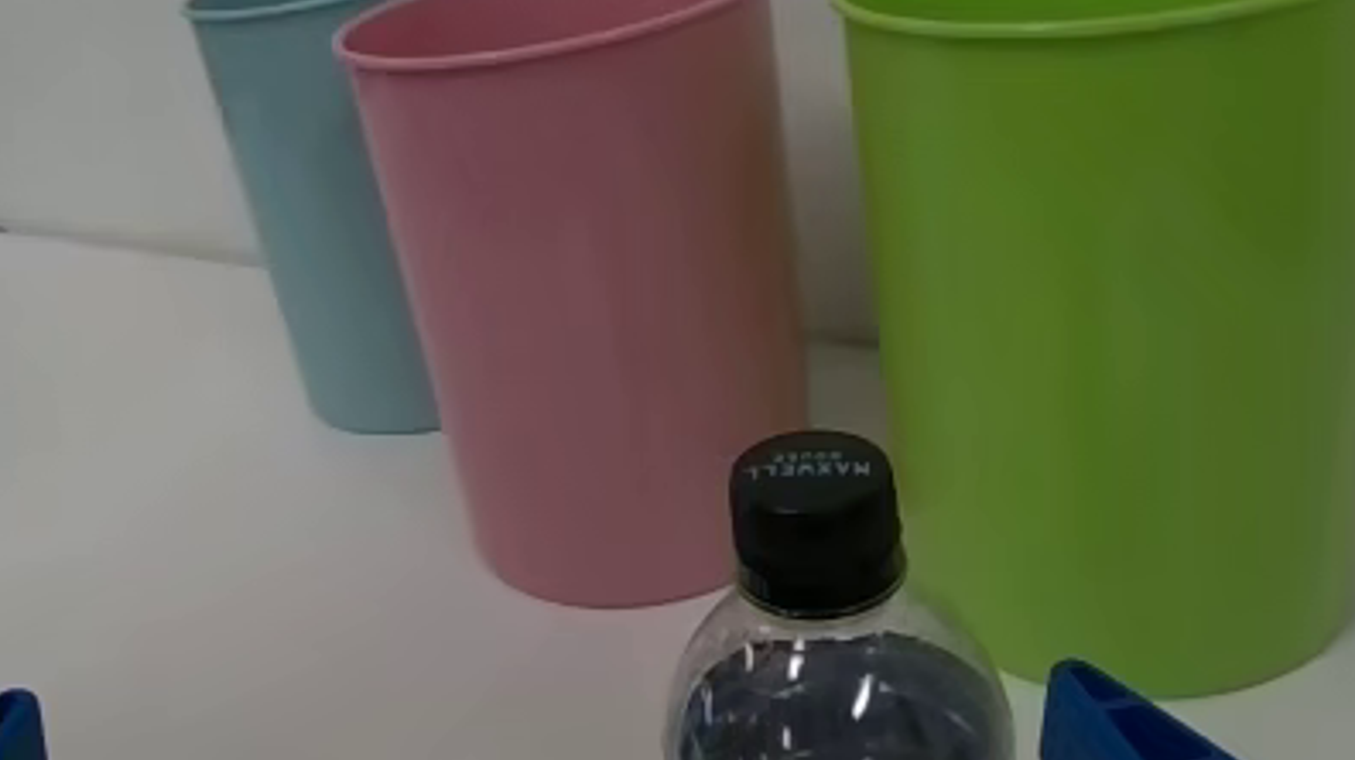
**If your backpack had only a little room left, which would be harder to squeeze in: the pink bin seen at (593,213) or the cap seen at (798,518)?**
the pink bin

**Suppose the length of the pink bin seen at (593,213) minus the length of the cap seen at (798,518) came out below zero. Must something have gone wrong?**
yes

